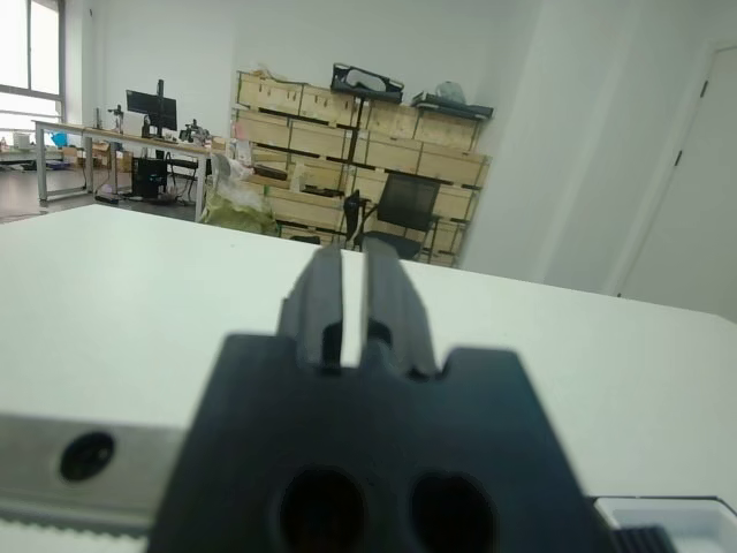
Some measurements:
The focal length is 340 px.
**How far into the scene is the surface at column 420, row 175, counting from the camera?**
That's 2694 mm.

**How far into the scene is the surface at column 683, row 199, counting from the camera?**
That's 2054 mm.

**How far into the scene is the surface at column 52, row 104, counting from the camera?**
That's 4056 mm.

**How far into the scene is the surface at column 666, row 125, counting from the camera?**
That's 2135 mm.

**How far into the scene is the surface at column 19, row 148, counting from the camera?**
That's 3879 mm.

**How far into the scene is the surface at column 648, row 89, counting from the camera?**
That's 2100 mm.

